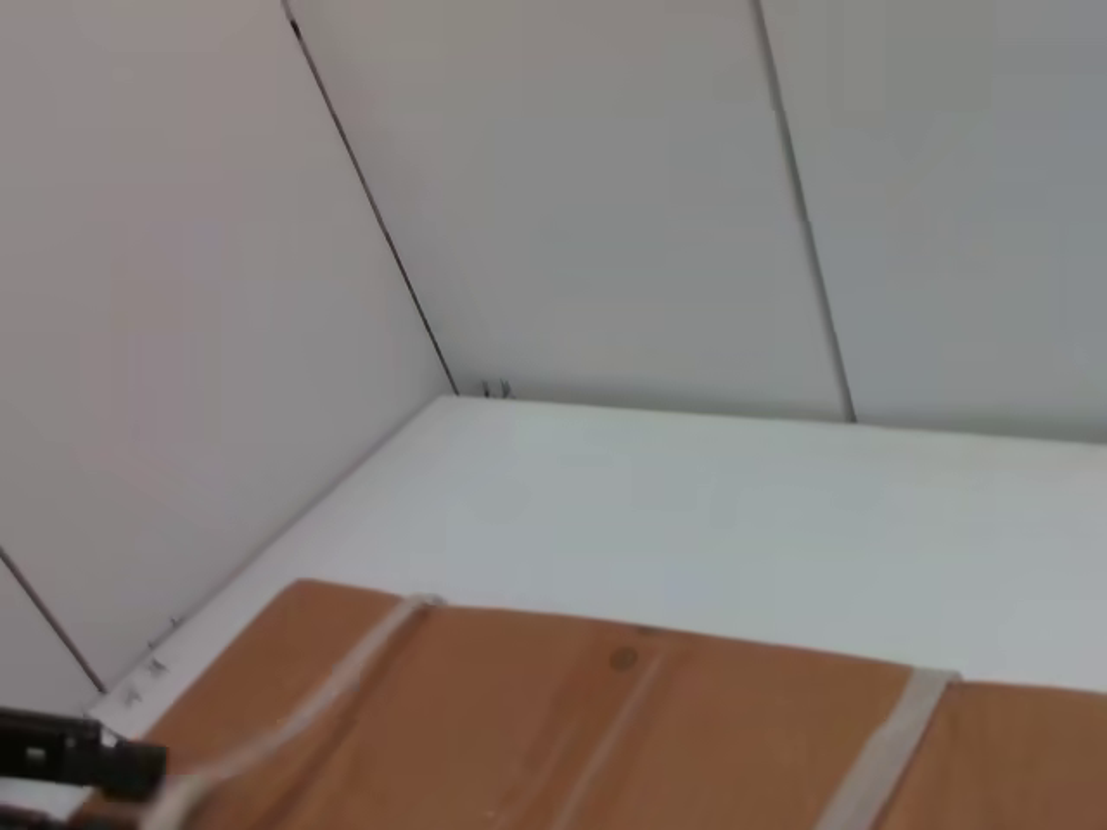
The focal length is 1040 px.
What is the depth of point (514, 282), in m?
0.873
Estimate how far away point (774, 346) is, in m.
0.733
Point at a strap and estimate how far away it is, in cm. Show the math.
Position in the image: (867, 787)
Endpoints: (867, 740), (907, 764)
Apparent size = √((907 − 867)² + (764 − 740)²) = 47 px
Actual size ≈ 2.0 cm
Distance from the camera = focal length × actual size / apparent size = 1040 × 2.0 / 47 = 44.3 cm
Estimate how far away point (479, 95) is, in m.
0.780
